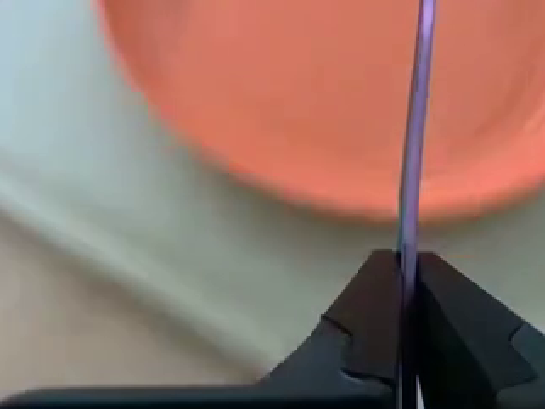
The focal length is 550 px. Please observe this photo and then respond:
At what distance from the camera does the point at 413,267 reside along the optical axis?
0.094m

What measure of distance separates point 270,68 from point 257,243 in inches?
3.05

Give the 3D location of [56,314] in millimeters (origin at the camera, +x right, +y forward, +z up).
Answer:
(-79, 223, -41)

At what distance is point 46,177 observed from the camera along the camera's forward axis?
238 mm

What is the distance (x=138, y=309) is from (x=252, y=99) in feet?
0.314

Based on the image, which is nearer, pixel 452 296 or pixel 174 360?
pixel 452 296

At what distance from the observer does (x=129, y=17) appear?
0.240m

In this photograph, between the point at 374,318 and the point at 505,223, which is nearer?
the point at 374,318

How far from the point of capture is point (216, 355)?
21.5cm

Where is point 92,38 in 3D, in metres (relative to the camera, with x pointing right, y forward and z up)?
(-0.079, 0.261, 0.075)

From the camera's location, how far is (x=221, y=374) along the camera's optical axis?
21.4 cm

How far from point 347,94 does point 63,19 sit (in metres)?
0.133

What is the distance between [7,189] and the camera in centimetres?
23.0

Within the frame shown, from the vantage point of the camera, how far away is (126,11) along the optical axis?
240 mm

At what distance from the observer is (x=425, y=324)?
0.085 m

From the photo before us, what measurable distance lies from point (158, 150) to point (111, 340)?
0.257 ft

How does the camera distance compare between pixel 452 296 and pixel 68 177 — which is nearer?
pixel 452 296
